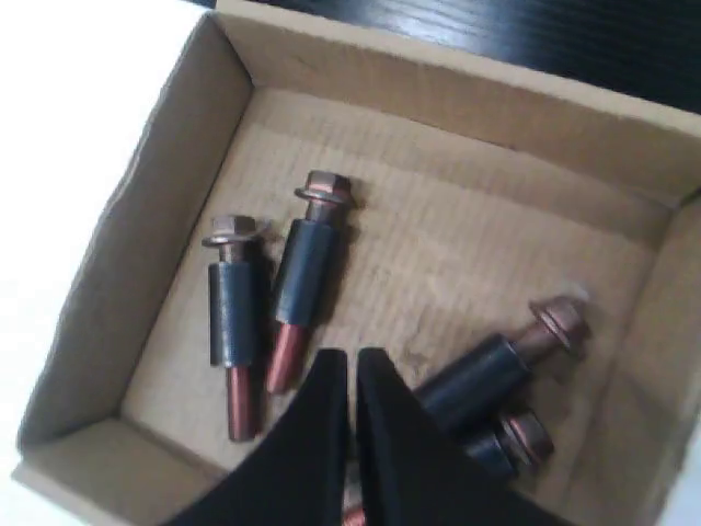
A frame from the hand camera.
the cardboard box at (144,218) vs the surface at (664,115) closest ... the surface at (664,115)
sensor-to-surface at (612,390) distance ... 16.0 centimetres
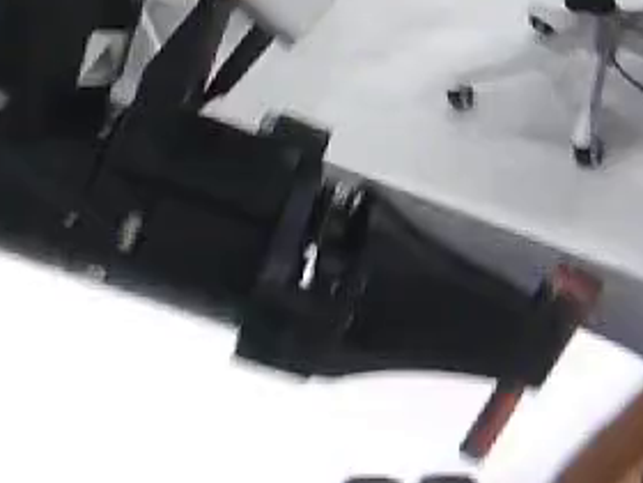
the surface at (448,451) vs the surface at (127,279) closest ... the surface at (127,279)
sensor-to-surface at (134,399) distance ... 68.6 centimetres
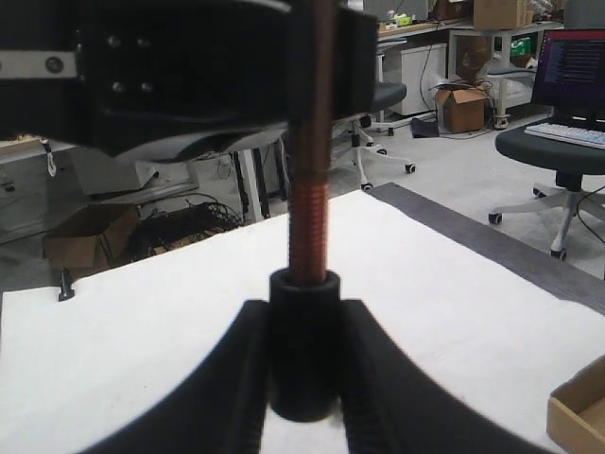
the surface at (162,57) vs the surface at (486,100) closest ... the surface at (162,57)
sensor-to-surface at (495,325) distance ... 50.8 centimetres
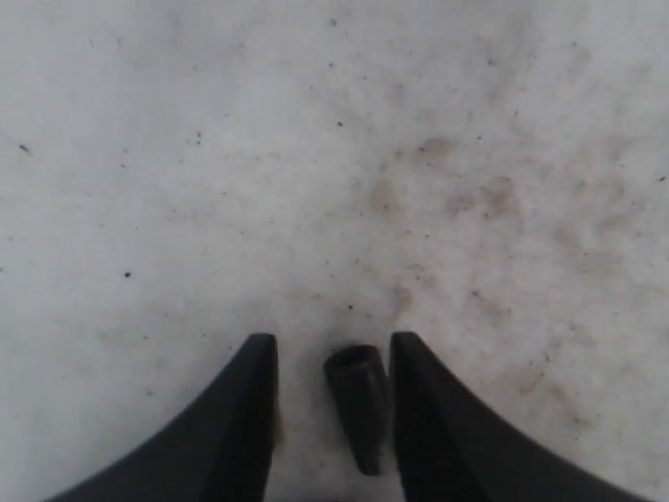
sensor-to-black sleeve at (359,408) distance ... 15.0 centimetres
